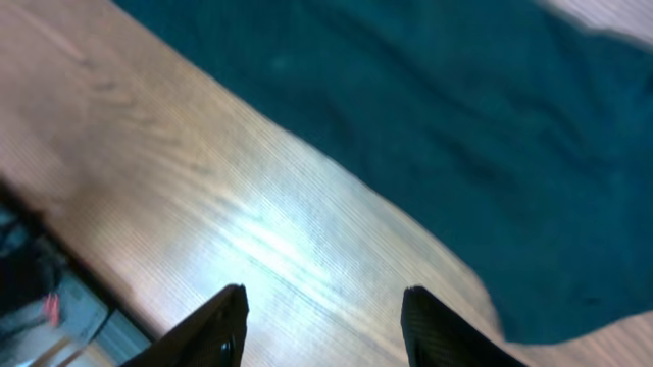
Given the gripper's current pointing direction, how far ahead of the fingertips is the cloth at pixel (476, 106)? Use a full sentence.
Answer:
The along-axis distance from the fingertips to the cloth at pixel (476, 106) works out to 199 mm.
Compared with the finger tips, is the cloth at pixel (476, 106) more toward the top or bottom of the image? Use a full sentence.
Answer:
The cloth at pixel (476, 106) is closer to the top edge than the finger tips.
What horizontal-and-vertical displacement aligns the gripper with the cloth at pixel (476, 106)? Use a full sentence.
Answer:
Along its own axes, the gripper should go toward the cloth at pixel (476, 106) by 124 mm right and 16 mm up.
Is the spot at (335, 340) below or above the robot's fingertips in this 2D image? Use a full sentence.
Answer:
In the 2D image, the spot at (335, 340) is below the robot's fingertips.
